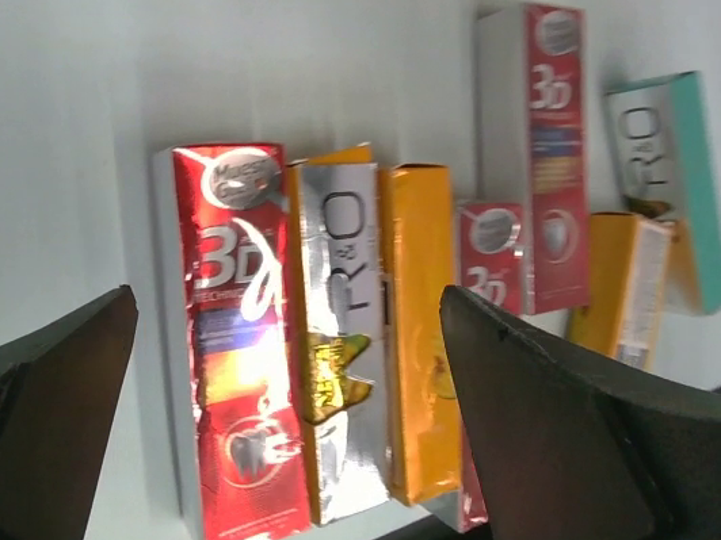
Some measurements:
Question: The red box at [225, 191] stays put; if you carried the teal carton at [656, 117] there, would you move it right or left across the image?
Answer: left

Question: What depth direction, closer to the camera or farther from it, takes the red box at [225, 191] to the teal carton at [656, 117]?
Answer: farther

